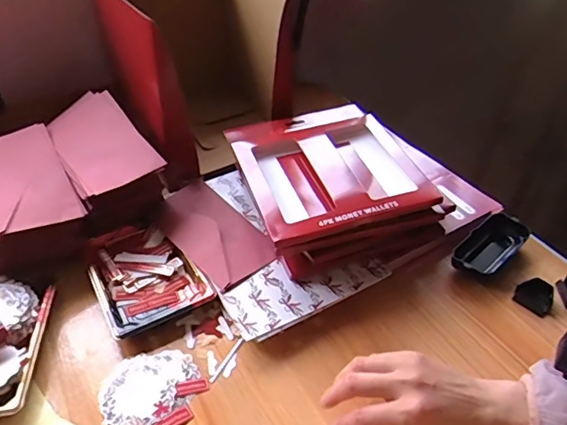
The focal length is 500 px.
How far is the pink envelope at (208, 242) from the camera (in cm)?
61.2
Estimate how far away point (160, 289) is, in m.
0.569
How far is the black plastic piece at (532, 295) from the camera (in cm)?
55.7
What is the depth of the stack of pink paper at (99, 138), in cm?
63.7
